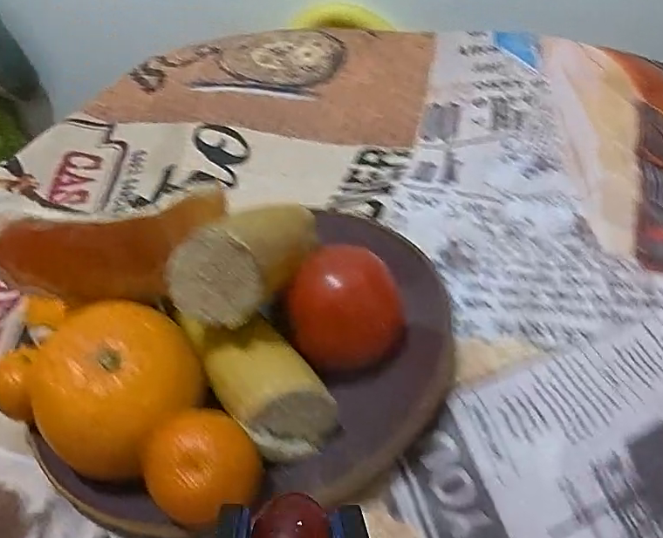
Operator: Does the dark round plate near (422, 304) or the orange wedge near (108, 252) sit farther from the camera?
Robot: The dark round plate.
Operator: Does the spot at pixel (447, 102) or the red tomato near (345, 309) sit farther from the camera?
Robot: The spot at pixel (447, 102).
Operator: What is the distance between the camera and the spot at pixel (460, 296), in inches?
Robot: 10.4in.
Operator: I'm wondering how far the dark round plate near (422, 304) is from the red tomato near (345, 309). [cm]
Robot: 4.4cm.
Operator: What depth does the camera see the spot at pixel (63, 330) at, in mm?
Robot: 178mm.
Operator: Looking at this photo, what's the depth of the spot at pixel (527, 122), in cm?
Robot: 40.3cm.
